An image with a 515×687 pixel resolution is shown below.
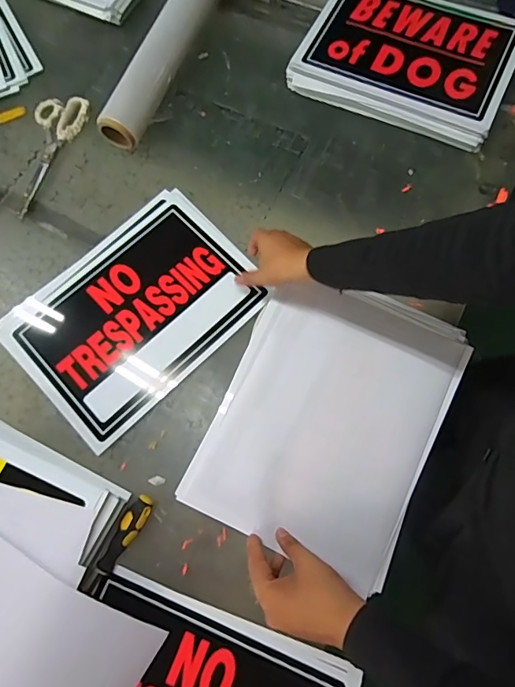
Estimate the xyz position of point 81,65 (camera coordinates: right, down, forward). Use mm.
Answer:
(-351, -558, 908)

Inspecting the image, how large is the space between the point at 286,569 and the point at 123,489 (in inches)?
9.37

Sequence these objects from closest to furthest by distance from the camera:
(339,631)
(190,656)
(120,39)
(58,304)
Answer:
(339,631) → (190,656) → (58,304) → (120,39)

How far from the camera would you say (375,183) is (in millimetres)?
761

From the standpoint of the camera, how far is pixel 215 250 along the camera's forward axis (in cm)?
72.2

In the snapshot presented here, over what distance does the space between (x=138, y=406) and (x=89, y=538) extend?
184 mm

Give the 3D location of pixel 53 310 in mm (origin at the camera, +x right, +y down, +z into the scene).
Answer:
(-316, -51, 708)

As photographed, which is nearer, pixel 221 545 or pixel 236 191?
pixel 221 545

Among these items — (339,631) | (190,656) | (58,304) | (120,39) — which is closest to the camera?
(339,631)

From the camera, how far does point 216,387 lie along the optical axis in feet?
2.16

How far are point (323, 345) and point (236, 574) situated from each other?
316 millimetres

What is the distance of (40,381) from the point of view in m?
0.68

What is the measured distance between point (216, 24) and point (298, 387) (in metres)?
0.78

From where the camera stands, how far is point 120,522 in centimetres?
58.7

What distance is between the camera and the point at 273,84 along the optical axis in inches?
31.95

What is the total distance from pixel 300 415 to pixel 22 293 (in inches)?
19.51

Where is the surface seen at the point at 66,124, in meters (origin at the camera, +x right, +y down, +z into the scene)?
(-0.343, -0.395, 0.819)

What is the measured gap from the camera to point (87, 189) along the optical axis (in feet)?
2.56

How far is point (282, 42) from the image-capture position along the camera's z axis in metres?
0.85

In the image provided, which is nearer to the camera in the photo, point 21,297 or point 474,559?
point 474,559

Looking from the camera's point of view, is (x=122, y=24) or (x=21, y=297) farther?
(x=122, y=24)

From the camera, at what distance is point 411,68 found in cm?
75.9

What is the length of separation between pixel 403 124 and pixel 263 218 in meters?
0.30
